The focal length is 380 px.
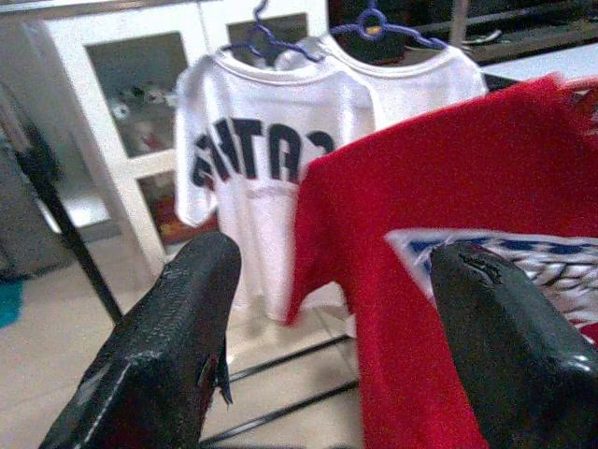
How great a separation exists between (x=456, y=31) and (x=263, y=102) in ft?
1.114

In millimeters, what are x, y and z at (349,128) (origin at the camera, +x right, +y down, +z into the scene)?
(67, -134, 528)

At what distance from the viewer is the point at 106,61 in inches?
35.97

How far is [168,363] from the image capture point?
0.060m

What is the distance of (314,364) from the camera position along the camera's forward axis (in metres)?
0.957

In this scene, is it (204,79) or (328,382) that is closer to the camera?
(204,79)

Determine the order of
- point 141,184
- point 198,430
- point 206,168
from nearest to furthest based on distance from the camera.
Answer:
point 198,430 < point 206,168 < point 141,184

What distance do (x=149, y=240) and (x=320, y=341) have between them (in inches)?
24.18

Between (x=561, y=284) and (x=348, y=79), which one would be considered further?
(x=348, y=79)

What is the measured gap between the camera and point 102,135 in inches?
38.59

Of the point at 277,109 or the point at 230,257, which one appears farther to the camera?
the point at 277,109

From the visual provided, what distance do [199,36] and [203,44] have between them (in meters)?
0.021

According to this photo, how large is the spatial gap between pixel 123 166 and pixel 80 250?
50.7 cm

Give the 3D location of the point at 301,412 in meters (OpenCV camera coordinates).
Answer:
(-0.002, 0.431, 0.870)

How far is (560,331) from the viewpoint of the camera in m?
0.062

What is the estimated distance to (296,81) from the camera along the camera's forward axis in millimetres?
526

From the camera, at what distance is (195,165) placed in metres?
0.688

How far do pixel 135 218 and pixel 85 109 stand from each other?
33.1cm

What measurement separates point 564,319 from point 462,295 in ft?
0.066

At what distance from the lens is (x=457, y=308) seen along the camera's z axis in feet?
0.281

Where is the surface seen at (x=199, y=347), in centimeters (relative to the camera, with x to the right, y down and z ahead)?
(-1.9, 2.3, 7.1)

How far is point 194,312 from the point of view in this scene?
6.8 cm

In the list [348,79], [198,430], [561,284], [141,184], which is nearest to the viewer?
[198,430]
